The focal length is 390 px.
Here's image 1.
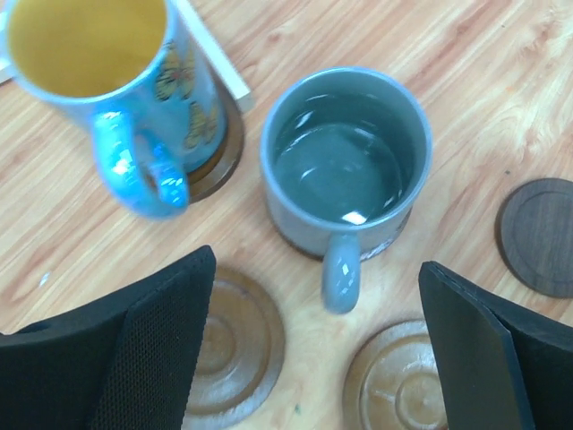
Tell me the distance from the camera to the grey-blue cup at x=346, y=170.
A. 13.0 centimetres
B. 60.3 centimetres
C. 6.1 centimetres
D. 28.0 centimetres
D
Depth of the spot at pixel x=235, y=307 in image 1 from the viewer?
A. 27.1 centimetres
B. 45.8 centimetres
A
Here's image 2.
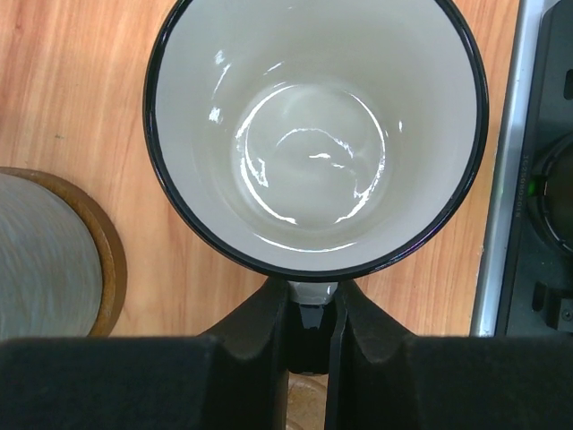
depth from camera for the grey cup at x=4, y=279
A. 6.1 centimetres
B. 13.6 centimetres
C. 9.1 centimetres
B
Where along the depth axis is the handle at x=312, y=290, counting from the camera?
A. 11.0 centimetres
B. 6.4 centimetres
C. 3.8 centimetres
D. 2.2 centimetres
A
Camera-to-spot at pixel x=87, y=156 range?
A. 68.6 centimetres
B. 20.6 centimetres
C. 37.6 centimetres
B
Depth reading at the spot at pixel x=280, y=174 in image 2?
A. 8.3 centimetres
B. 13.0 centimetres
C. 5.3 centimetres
B
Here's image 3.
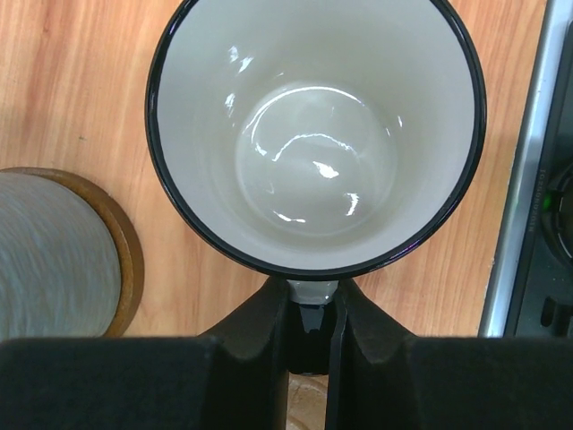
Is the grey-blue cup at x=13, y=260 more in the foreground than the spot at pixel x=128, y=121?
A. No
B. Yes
B
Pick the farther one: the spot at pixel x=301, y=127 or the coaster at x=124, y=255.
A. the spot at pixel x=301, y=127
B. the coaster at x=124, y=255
B
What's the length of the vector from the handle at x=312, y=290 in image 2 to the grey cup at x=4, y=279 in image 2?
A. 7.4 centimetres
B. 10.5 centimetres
B
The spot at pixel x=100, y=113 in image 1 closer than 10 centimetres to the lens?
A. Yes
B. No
B
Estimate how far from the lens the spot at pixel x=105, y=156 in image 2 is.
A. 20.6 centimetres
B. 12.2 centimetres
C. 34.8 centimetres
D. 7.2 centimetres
A
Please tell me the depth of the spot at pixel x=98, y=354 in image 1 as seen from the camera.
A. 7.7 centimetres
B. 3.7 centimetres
A
